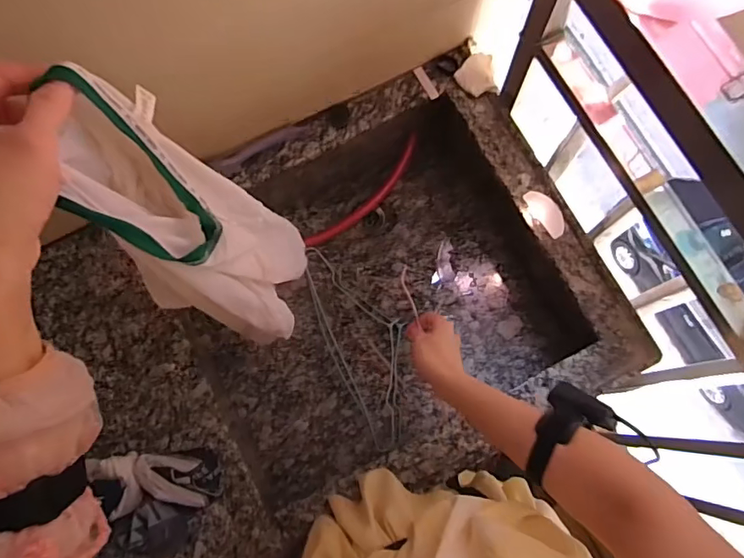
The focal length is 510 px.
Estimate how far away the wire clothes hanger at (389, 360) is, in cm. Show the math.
Edge pixels: (309, 249), (402, 436)
Real size ≈ 37.5 cm
Size in pixels = √((402 − 309)² + (436 − 249)²) = 209 px
Depth = focal length × real size ÷ size in pixels = 510 × 37.5 ÷ 209 = 91.5 cm
